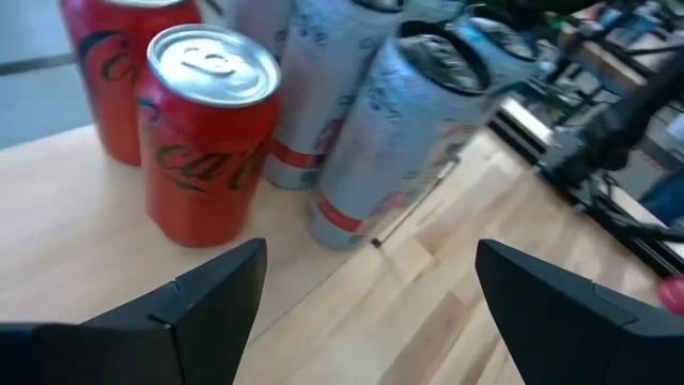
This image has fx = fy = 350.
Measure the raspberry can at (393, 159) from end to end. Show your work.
Actual size ≈ 15.5 cm
Edges: (351, 248), (454, 36)
Size in the image = √((454 − 351)² + (248 − 36)²) = 236 px
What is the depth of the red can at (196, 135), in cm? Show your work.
Actual size ≈ 5.9 cm
Edges: (141, 135), (270, 135)
Size in the image = 270 − 141 = 129 px
Depth = focal length × actual size ÷ size in the image = 350 × 5.9 ÷ 129 = 16.0 cm
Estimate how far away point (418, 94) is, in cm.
15.3
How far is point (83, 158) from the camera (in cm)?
23.5
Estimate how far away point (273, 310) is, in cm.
22.4
